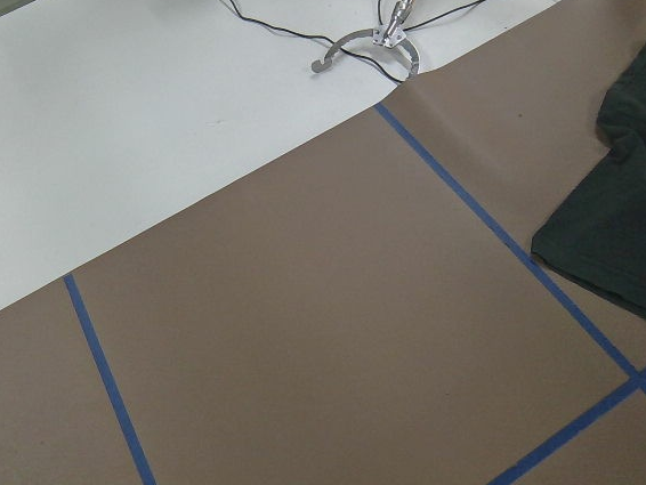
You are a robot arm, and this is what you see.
**Question:** How far is the spot at pixel [600, 469] from the spot at pixel [425, 193], in cm? Use a full sentence.
**Answer:** distance from the spot at pixel [600, 469] to the spot at pixel [425, 193] is roughly 30.1 cm

**Question:** Checking: how far is the spot at pixel [121, 48] from my camera right now, in cm? Use a full sentence.
**Answer:** The spot at pixel [121, 48] is at a depth of 90.5 cm.

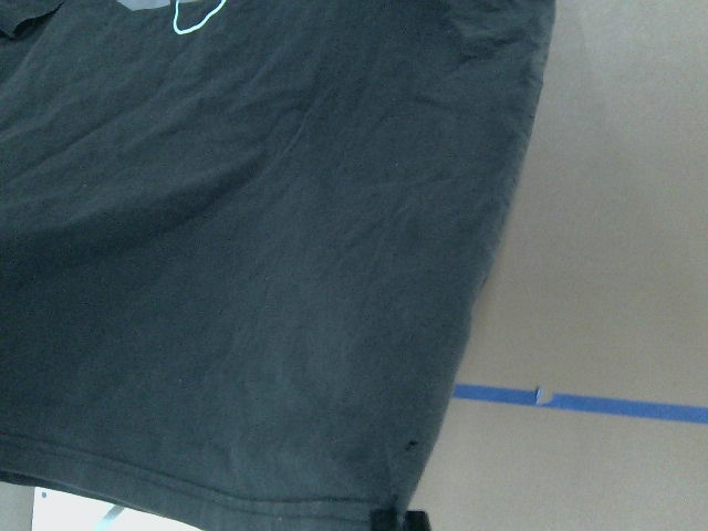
**Question:** How far is the spot at pixel [174, 37] from the spot at pixel [219, 143], in cm? Use a full sentence.
**Answer:** distance from the spot at pixel [174, 37] to the spot at pixel [219, 143] is roughly 12.7 cm

**Question:** Checking: how far is the spot at pixel [219, 143] from my camera right now, in cm? Use a full sentence.
**Answer:** The spot at pixel [219, 143] is at a depth of 40.3 cm.

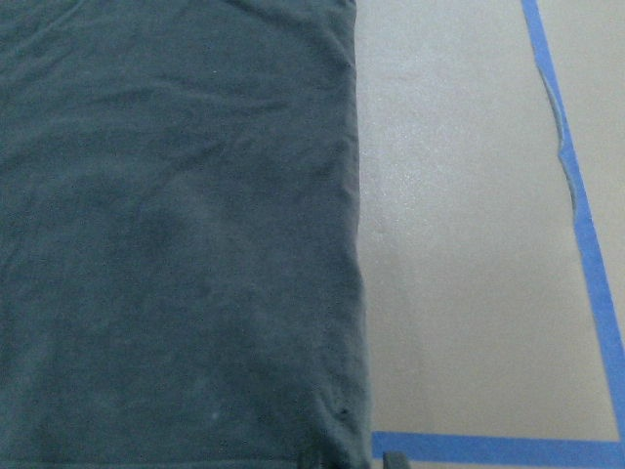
**Question:** How far is the spot at pixel [399, 232] from the spot at pixel [530, 110], in cm? Use a full sentence.
**Answer:** distance from the spot at pixel [399, 232] to the spot at pixel [530, 110] is roughly 10.8 cm

**Question:** Checking: how far is the spot at pixel [172, 262] from my camera right now, in cm? Use a full sentence.
**Answer:** The spot at pixel [172, 262] is at a depth of 20.6 cm.

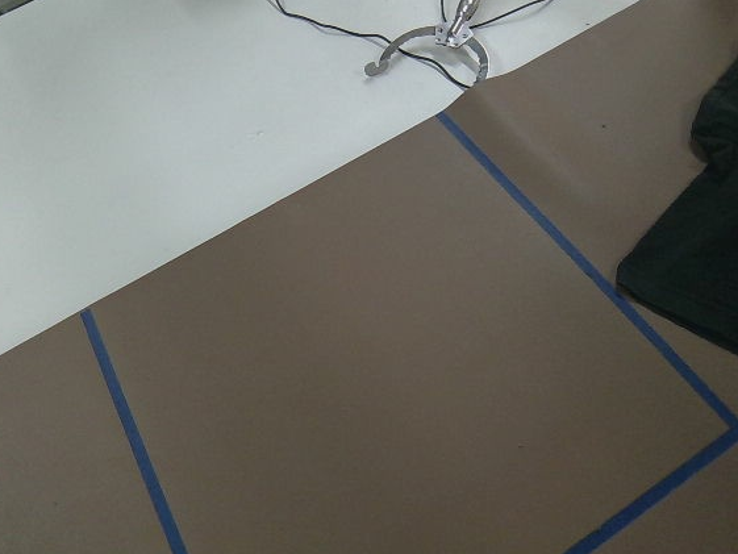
**Question:** How far is the spot at pixel [53, 304] from the spot at pixel [524, 265], in cm? Use a full sentence.
**Answer:** distance from the spot at pixel [53, 304] to the spot at pixel [524, 265] is roughly 53.6 cm

**Question:** Checking: how far is the spot at pixel [436, 423] from my camera right now, in cm? Use a full sentence.
**Answer:** The spot at pixel [436, 423] is at a depth of 48.5 cm.

